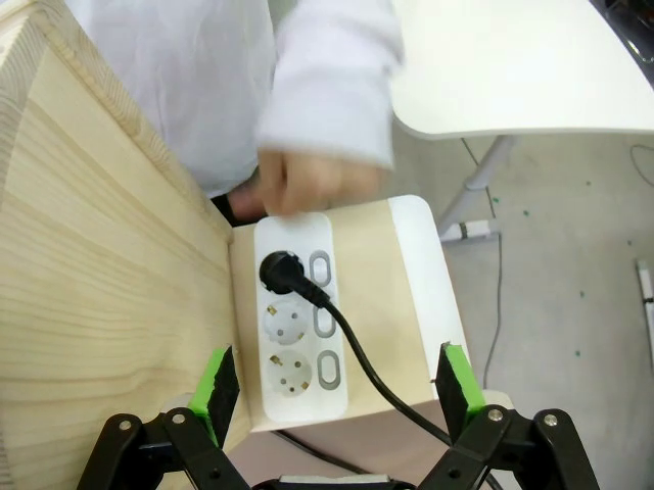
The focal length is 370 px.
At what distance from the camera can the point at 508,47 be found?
504mm

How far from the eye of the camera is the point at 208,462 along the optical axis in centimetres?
7.2

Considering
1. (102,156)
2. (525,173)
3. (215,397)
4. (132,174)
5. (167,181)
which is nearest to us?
(215,397)

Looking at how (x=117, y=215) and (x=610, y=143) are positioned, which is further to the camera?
(x=610, y=143)

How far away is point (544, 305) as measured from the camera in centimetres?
126.1

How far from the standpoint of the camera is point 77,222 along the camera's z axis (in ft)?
0.385

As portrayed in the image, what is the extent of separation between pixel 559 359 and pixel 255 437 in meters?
1.309

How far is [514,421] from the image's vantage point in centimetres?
8.8

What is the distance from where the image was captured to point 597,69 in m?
0.493

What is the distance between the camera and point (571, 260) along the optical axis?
1305 millimetres

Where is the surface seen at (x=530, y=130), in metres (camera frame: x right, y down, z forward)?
(0.297, -0.180, 0.462)

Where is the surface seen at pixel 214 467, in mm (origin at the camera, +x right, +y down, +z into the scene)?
(-26, 49, 72)

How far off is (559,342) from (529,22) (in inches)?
45.95

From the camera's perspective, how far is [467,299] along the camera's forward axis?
1.295 meters

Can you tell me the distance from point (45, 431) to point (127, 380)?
0.057 m

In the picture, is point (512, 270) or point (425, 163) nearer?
point (512, 270)

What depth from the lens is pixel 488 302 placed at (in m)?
1.285

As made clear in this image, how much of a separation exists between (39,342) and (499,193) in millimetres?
1569

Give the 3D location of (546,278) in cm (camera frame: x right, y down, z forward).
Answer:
(86.9, 9.9, 129.1)

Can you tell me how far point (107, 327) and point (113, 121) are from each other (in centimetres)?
10.0

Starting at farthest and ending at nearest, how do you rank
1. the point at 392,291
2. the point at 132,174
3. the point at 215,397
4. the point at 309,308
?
the point at 392,291, the point at 309,308, the point at 132,174, the point at 215,397

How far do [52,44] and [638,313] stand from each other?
1906mm
